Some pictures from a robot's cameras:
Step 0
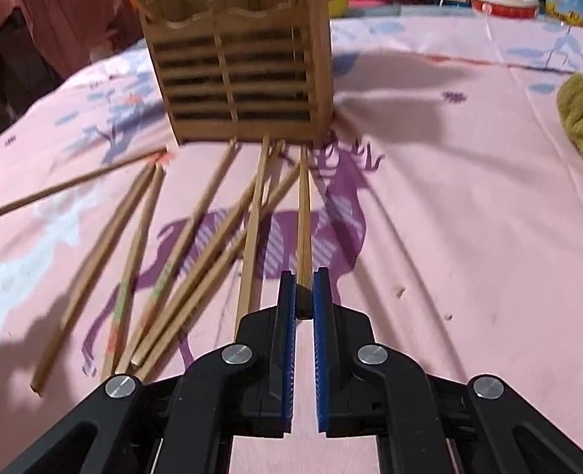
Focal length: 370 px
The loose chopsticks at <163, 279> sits 217 mm from the camera.
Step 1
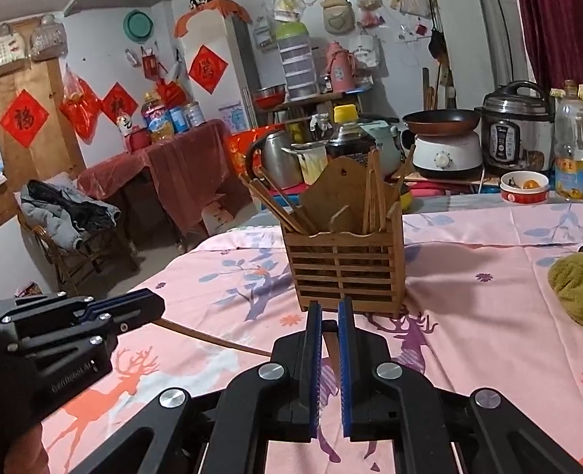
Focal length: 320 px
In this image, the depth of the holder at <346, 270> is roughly 392 mm.
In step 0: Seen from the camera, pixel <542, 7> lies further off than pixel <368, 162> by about 186 mm.
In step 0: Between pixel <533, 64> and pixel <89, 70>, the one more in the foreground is pixel <533, 64>.
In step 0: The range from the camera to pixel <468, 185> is 231 mm.
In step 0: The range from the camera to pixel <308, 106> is 271 mm.
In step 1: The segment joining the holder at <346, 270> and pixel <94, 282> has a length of 2263 mm.
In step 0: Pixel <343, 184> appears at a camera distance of 253 mm.
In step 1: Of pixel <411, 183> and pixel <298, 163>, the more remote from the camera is pixel <298, 163>.
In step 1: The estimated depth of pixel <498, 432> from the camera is 49 mm.
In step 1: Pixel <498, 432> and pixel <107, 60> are 3193 mm apart.
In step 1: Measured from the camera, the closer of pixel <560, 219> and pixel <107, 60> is pixel <560, 219>.
